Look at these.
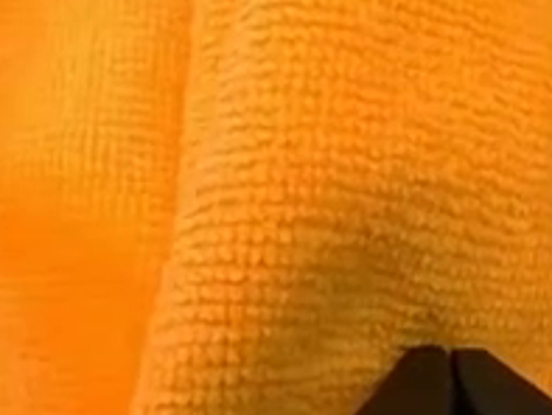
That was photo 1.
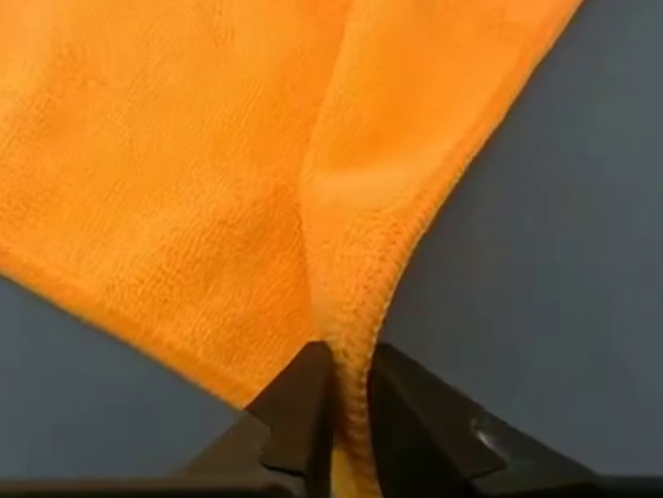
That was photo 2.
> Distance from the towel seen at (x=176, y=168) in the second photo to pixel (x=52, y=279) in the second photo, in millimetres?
41 mm
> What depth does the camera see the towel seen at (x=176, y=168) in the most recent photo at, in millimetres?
137 mm
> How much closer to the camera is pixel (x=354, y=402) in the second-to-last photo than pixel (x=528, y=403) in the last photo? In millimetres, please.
44 mm
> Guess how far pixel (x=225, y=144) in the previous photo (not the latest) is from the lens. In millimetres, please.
112 mm
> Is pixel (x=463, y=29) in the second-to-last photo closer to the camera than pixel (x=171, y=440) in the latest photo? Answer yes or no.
Yes
